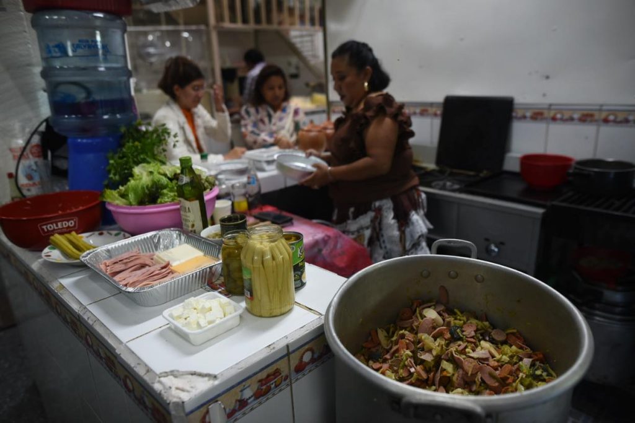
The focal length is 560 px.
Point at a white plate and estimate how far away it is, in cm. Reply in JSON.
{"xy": [88, 238], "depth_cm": 136.6}
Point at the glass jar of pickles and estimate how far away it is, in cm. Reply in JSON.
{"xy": [267, 272], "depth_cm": 99.7}
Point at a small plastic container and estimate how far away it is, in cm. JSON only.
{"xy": [209, 329], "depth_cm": 96.5}
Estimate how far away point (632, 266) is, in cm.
171.5
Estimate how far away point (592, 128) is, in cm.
196.9
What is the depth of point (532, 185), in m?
1.960
